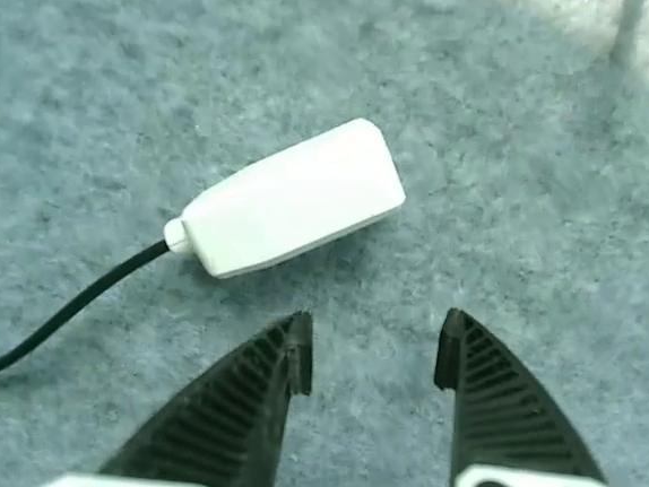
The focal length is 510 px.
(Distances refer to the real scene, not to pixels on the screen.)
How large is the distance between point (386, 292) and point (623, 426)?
0.284 feet

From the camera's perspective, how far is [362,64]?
13.7 cm

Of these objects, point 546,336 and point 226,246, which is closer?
point 226,246

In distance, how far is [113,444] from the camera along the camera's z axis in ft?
0.512

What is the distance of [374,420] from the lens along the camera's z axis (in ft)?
0.508

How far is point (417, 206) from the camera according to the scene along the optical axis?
0.470ft

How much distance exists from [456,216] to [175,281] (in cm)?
8.2

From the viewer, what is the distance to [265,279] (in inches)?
5.79

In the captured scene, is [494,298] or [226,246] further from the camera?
[494,298]

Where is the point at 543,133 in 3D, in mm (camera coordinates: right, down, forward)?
(61, -31, 140)

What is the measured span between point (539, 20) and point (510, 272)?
70 mm

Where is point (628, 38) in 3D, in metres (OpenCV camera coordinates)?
(0.084, -0.057, 0.136)

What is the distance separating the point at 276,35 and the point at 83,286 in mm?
87

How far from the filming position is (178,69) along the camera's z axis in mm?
137

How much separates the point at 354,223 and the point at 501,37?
0.067 metres

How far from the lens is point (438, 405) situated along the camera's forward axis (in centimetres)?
15.4

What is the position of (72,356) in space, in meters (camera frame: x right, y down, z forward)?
(-0.072, 0.032, 0.151)

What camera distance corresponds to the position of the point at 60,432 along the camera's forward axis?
0.155 m

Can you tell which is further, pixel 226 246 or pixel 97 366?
pixel 97 366

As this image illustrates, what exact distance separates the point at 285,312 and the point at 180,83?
6.9 cm

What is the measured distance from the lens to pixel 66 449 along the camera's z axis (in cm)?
15.6
